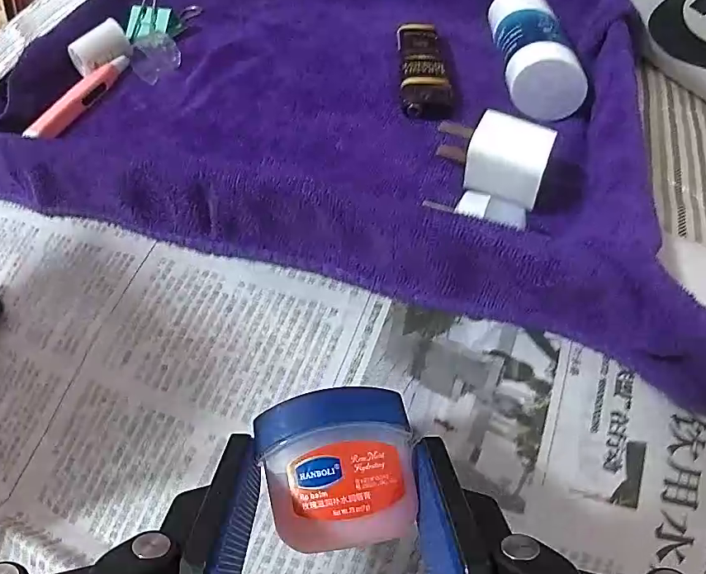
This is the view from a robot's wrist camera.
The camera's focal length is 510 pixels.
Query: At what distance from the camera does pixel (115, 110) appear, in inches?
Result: 9.6in
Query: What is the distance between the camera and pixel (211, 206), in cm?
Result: 17.0cm
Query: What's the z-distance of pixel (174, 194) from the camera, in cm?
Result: 17.1cm
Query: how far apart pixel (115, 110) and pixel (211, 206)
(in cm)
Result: 12.9cm
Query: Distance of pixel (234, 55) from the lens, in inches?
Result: 10.2in
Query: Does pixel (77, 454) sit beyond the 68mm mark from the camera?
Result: yes
